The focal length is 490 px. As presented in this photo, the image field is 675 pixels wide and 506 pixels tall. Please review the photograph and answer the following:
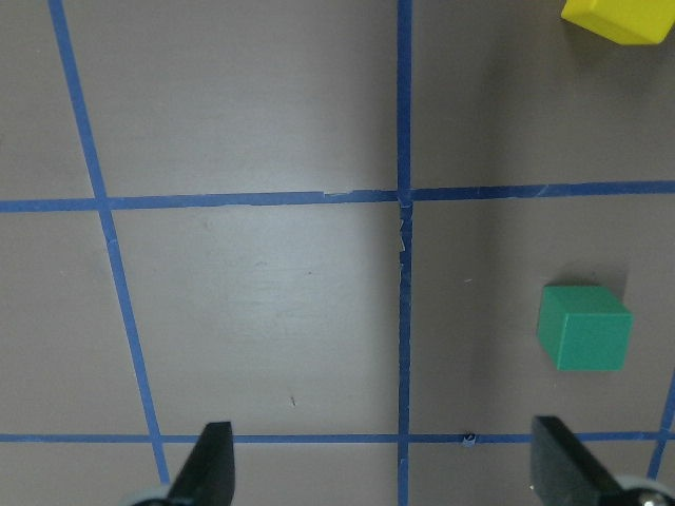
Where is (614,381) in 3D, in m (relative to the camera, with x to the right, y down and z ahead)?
(0.243, 0.112, 0.433)

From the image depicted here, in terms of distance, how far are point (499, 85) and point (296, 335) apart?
257 millimetres

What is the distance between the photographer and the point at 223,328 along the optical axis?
0.430m

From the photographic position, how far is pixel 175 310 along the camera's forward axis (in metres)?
0.425

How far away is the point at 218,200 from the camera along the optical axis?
386 millimetres

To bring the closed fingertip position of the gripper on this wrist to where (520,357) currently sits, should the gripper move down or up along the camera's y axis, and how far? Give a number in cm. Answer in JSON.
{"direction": "down", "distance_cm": 3.3}

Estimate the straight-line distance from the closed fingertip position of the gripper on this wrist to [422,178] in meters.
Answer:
0.247

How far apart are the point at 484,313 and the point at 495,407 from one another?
0.099 meters

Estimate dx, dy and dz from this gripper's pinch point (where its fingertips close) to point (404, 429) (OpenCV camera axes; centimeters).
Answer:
(4.8, 10.8, 30.3)

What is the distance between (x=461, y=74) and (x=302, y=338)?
24.9 centimetres

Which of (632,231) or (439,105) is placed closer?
(439,105)

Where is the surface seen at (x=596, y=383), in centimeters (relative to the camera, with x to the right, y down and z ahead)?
(22.8, 11.4, 43.5)

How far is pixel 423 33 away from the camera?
335 mm

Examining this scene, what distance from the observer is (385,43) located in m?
0.339

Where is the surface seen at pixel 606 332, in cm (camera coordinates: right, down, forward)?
(19.6, 5.7, 35.9)

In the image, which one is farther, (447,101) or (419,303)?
(419,303)

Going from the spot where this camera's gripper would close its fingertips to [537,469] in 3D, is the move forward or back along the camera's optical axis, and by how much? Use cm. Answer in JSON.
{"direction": "back", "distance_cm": 2.0}

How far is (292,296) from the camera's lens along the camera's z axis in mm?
415

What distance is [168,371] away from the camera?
17.68 inches

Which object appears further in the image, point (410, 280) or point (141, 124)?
point (410, 280)

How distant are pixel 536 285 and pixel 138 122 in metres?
0.337

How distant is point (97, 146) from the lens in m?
0.374

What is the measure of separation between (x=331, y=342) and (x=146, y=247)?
6.92 inches

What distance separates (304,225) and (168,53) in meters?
0.158

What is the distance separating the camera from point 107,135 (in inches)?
14.58
